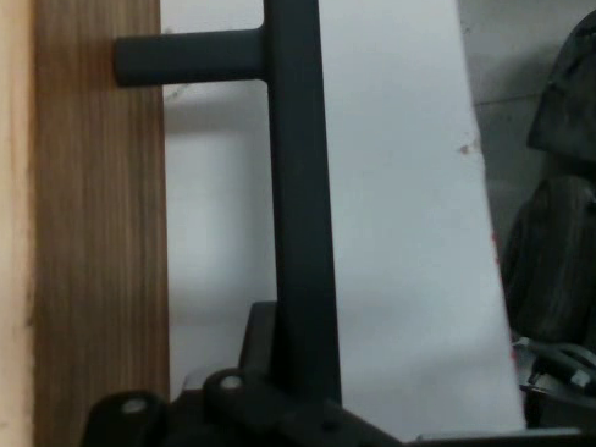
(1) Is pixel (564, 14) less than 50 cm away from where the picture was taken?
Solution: No
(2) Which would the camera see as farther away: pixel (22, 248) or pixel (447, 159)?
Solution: Pixel (447, 159)
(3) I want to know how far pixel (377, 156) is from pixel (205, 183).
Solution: 6.1 cm
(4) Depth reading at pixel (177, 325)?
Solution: 25.1 cm
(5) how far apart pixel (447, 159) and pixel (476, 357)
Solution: 6.8 cm
